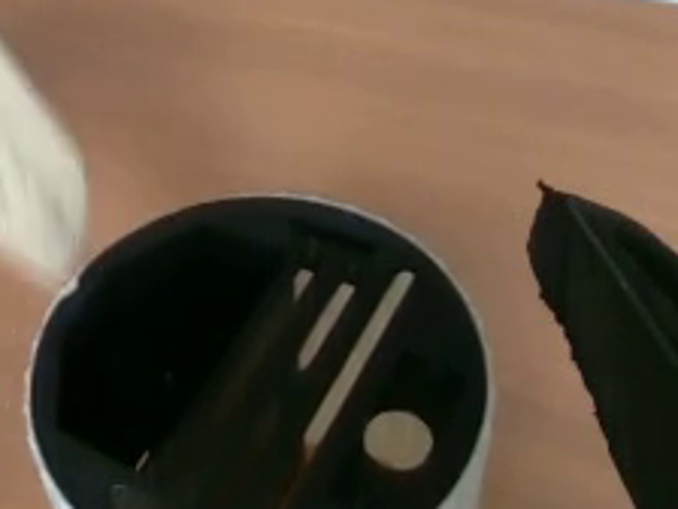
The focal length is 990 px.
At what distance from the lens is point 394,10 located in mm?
767

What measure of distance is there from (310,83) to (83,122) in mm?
167

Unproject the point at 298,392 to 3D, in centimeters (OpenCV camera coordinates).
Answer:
(-1.4, 4.4, 32.4)

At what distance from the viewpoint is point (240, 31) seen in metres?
0.781

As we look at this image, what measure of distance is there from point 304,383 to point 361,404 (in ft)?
0.063

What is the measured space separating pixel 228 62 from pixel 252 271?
1.431ft

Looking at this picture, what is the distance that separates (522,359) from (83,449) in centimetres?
30.3

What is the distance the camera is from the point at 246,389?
0.325 meters

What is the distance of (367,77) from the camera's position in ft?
2.413

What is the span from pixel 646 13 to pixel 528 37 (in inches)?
2.93

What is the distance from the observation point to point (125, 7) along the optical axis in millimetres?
795

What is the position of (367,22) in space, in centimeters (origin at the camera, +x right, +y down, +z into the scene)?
(1.8, -17.3, 76.6)

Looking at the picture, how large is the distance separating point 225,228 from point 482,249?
0.945 ft

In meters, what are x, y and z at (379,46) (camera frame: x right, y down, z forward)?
(0.027, -0.153, 0.757)

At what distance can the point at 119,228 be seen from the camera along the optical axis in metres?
0.621

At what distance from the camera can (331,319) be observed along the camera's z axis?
336 millimetres

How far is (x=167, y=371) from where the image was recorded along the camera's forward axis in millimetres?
344

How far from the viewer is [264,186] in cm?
65.2
